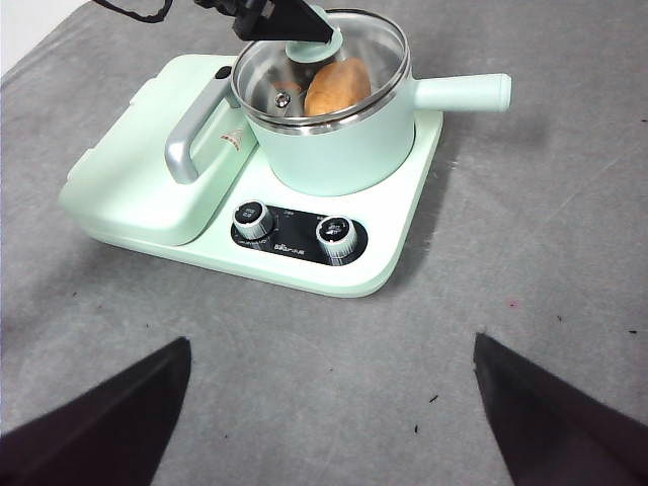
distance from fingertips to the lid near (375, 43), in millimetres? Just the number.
369
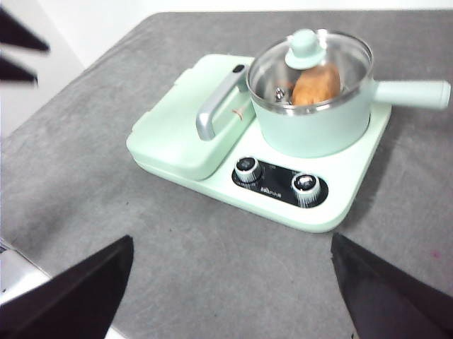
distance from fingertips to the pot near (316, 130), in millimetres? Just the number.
292
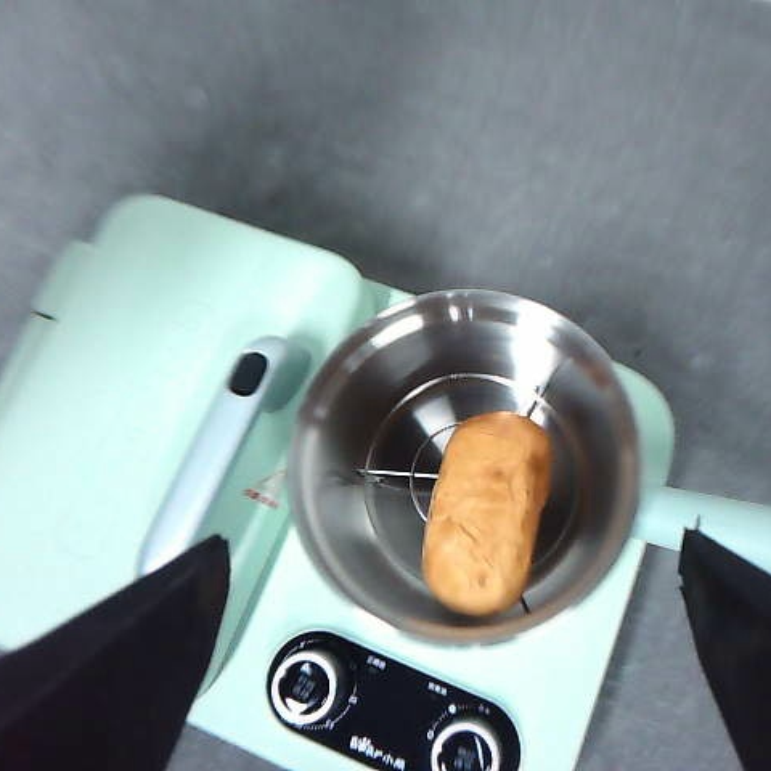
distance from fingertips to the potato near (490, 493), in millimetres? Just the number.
182
